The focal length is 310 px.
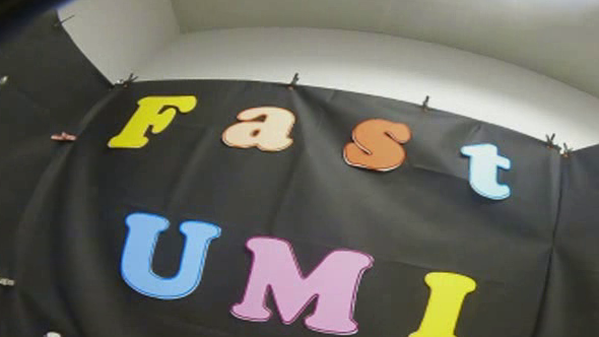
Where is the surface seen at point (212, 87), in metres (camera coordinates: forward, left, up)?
(1.130, 0.359, 0.396)

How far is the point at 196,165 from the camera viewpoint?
1.043 m

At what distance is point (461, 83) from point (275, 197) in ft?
2.995

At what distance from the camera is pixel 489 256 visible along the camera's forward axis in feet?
2.490

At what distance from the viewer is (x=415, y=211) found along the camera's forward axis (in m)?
0.860

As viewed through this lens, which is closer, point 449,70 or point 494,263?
point 494,263

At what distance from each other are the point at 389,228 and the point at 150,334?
2.927 feet

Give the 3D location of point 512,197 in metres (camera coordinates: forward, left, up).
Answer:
(0.839, -0.688, -0.060)

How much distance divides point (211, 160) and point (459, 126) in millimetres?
868

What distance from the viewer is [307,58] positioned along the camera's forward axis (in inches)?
50.44

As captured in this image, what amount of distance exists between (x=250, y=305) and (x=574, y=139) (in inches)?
57.04

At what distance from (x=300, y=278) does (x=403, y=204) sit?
392 millimetres

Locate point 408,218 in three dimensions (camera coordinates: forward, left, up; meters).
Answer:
(0.851, -0.319, -0.162)

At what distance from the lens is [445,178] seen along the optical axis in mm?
901

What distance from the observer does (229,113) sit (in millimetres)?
1127

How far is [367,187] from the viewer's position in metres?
0.918

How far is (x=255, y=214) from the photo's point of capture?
93.3cm

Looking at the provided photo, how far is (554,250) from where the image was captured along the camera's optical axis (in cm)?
72.1

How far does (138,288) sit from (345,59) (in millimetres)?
1295

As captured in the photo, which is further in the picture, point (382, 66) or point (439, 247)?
point (382, 66)

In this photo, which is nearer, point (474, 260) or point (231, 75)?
point (474, 260)
